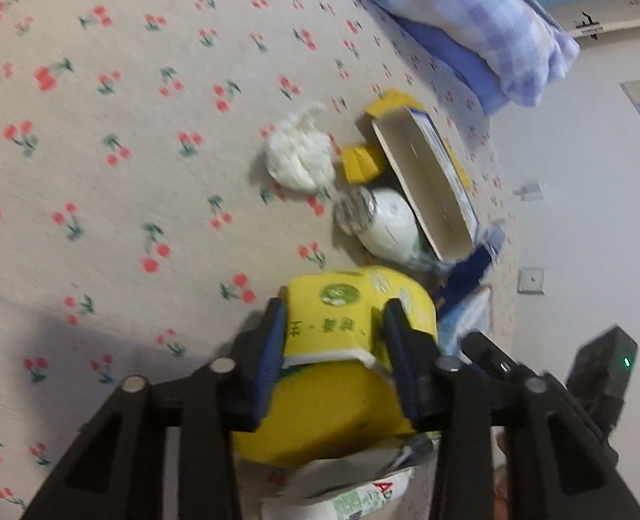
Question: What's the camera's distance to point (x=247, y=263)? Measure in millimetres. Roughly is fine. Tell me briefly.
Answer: Looks like 135 mm.

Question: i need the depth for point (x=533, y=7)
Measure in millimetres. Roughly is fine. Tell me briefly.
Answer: It's about 175 mm away.

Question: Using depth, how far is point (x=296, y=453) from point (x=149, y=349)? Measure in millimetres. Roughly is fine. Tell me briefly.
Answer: Straight line: 68 mm.

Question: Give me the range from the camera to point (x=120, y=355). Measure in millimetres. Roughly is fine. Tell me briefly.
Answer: 95 mm or so.

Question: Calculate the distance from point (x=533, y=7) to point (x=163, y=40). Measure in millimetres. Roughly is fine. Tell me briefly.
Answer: Looks like 354 mm.

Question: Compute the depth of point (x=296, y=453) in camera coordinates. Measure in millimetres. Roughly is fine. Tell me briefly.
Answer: It's 85 mm away.

